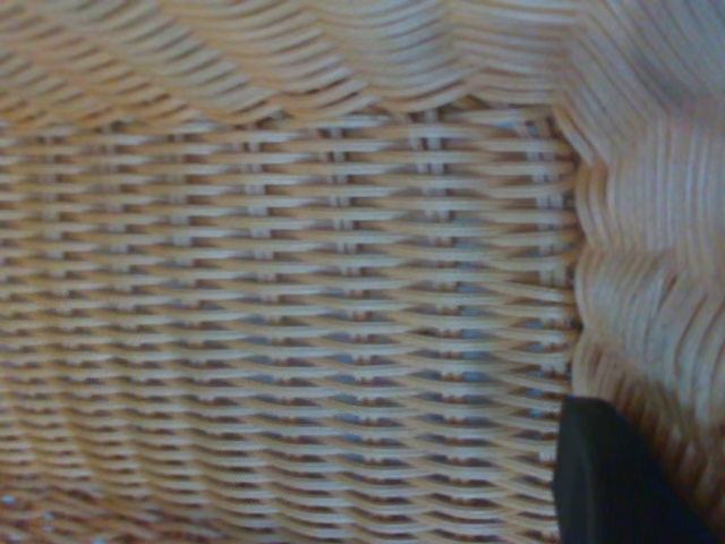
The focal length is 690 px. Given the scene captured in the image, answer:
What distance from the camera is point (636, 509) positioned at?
0.090 m

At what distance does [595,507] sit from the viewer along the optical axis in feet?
0.304

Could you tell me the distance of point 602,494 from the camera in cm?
9.3

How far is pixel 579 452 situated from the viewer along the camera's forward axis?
11.1 centimetres

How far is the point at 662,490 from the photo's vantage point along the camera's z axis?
0.094 metres

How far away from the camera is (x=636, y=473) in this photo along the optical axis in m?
0.098

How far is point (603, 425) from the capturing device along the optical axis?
11.2cm

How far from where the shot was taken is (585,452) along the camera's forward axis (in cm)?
10.7
